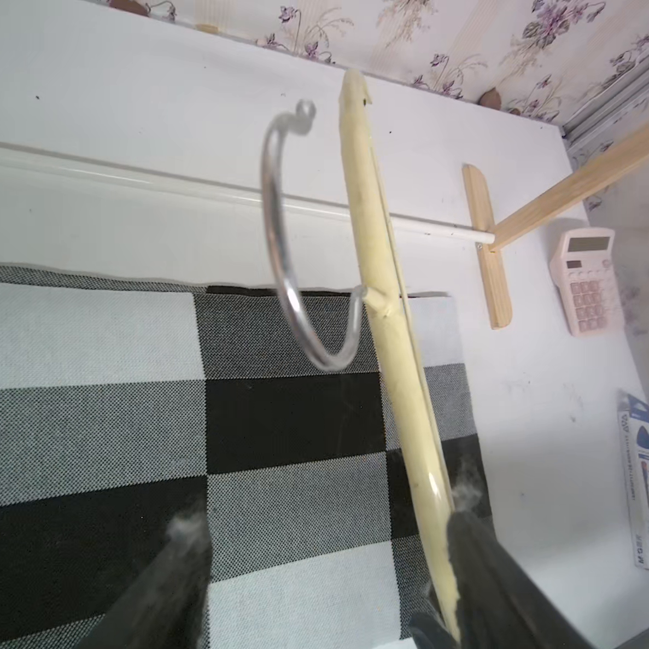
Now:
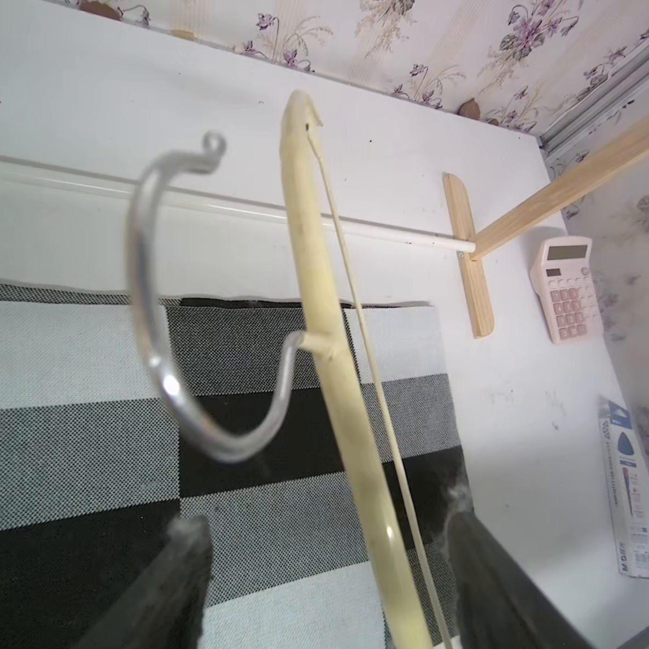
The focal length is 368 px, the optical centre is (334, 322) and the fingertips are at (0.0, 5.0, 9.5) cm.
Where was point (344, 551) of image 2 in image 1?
[361, 531]
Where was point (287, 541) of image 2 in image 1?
[308, 519]
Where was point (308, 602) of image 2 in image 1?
[327, 578]
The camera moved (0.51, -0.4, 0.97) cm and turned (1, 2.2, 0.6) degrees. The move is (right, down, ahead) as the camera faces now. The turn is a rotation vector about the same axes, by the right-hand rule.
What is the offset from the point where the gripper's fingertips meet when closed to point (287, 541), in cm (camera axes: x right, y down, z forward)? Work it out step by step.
In image 1: (308, 519)
Lens distortion: small, but non-square pixels can throw off triangulation
Estimated depth ≈ 30.6 cm
Right of the camera ≈ -4.0 cm
Down from the camera ≈ 17.0 cm
Offset = (right, down, depth) − fingertips = (-4.0, 17.0, 30.6) − (0.0, 5.0, 9.5) = (-4.0, 12.0, 21.1) cm
Between the fingers? no
